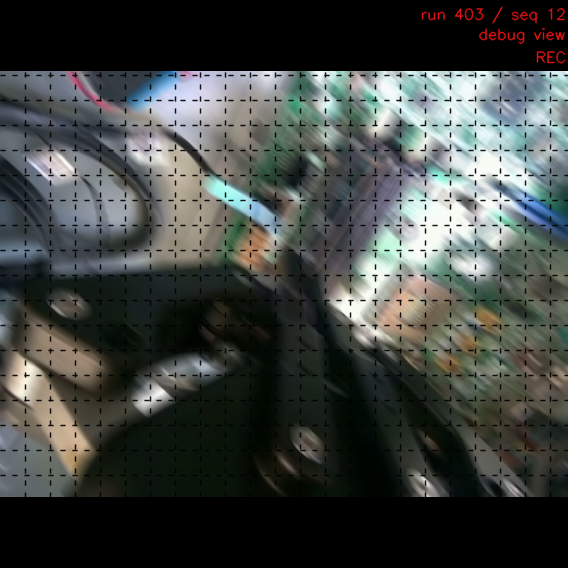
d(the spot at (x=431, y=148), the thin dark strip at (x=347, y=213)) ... 4 centimeters.
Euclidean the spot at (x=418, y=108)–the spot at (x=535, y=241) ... 10 centimeters.
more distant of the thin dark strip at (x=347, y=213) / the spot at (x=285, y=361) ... The thin dark strip at (x=347, y=213).
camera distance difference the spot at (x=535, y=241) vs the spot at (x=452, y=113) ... 4 centimeters.
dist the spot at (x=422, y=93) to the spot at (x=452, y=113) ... 2 centimeters.
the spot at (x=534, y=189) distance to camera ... 18 centimeters.
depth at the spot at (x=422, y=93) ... 15 centimeters.
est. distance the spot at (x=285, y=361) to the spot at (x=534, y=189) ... 17 centimeters.
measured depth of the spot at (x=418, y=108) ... 15 centimeters.
